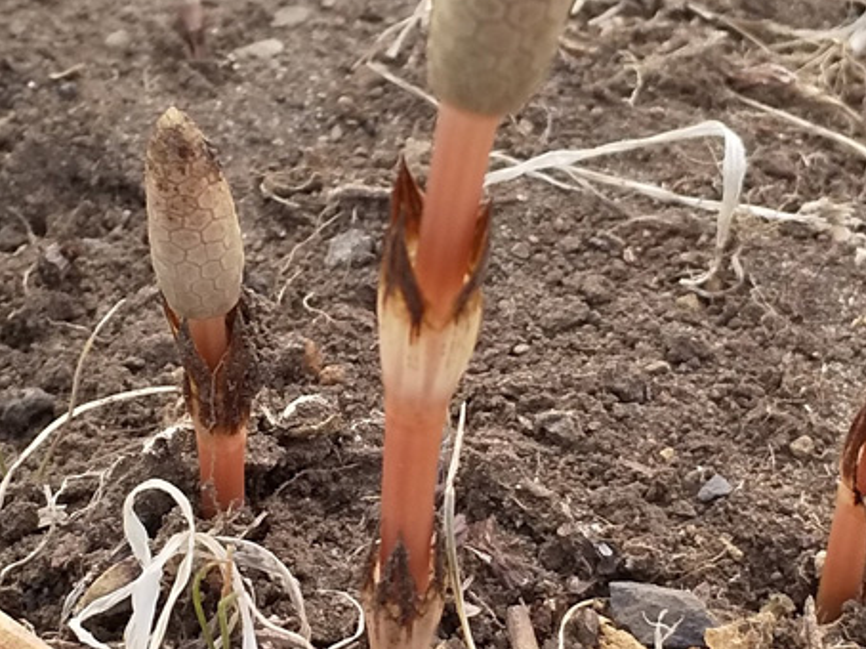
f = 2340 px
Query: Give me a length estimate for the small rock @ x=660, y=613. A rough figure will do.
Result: 14mm.
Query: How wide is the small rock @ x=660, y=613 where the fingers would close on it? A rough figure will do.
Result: 8mm.
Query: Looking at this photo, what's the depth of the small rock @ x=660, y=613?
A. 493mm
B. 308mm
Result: B. 308mm
